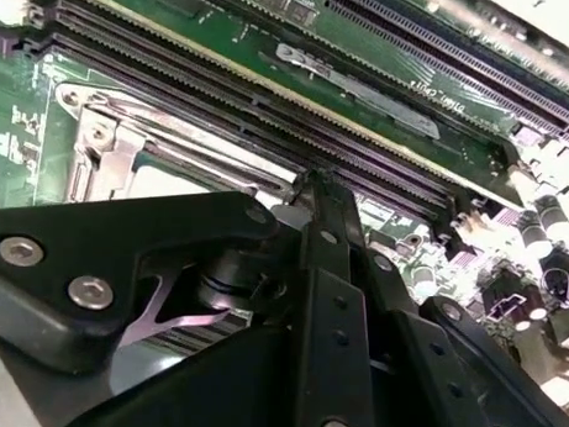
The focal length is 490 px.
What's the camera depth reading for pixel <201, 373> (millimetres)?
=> Looks like 73 millimeters.
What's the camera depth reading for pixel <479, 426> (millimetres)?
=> Looks like 77 millimeters.
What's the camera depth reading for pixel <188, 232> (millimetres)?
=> Looks like 98 millimeters.
